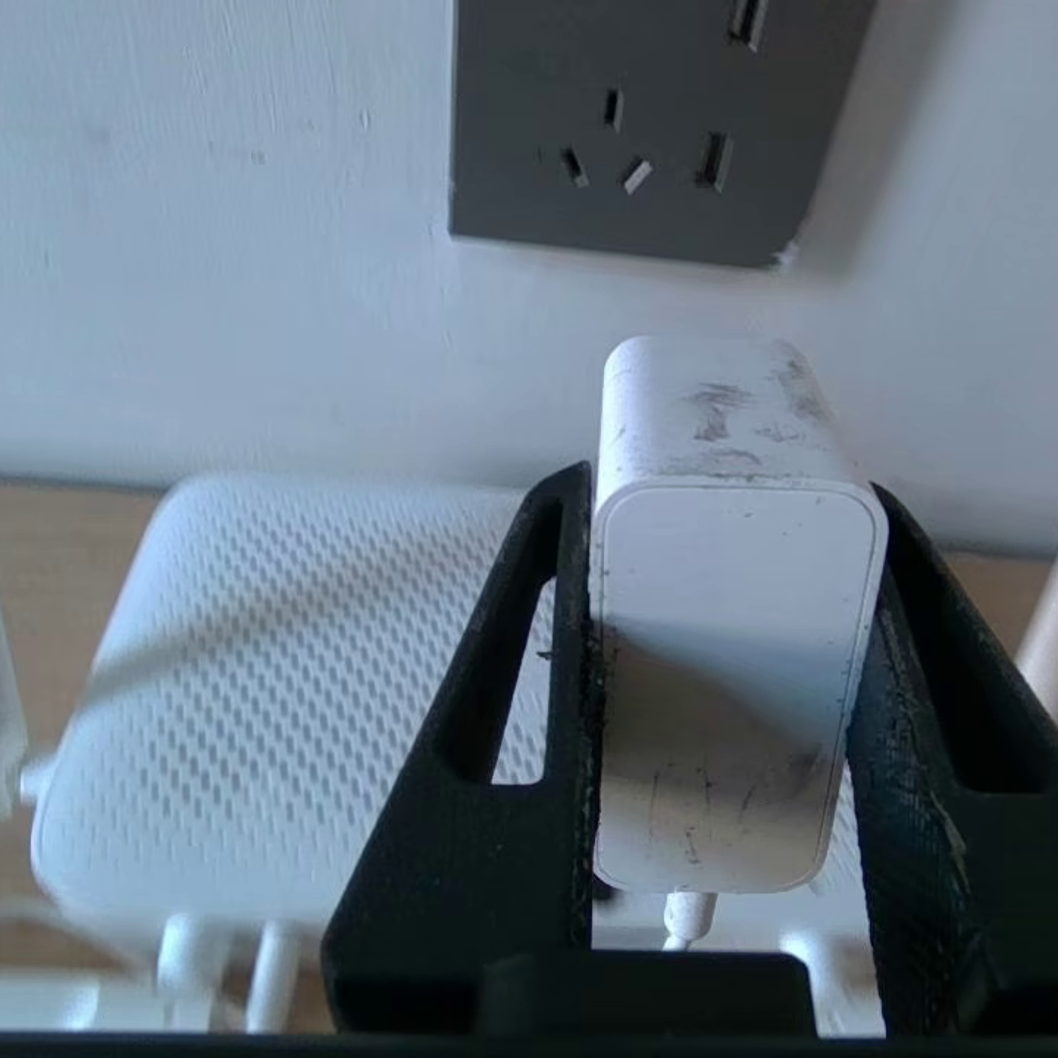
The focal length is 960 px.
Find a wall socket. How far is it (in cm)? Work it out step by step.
Location: (644, 115)
Edges: (454, 122), (830, 134)
Apparent span = sqrt((830 - 454)^2 + (134 - 122)^2) = 376 px
Real span: about 8.4 cm
Depth = focal length * real span / apparent span = 960 * 8.4 / 376 = 21.4 cm
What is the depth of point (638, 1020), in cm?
6.1
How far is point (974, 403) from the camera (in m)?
0.30
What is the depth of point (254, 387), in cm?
27.0
